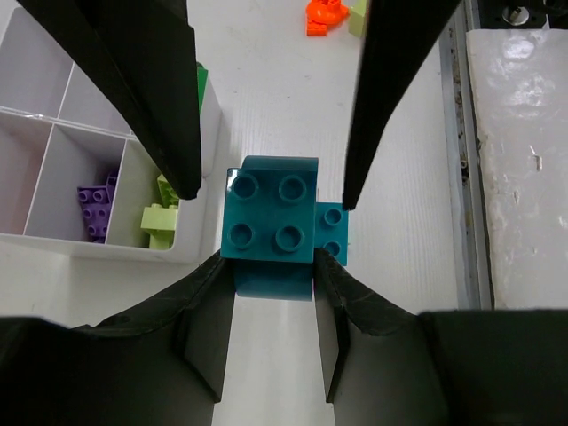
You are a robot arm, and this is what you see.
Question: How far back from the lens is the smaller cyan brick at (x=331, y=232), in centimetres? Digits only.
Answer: 17.1

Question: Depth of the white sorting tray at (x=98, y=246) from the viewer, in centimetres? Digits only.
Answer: 26.6

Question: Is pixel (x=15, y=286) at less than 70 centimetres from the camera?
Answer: Yes.

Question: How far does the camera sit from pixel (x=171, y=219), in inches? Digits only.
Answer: 11.7

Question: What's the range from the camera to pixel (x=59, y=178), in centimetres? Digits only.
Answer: 28.3

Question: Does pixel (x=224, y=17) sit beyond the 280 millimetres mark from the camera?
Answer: Yes.

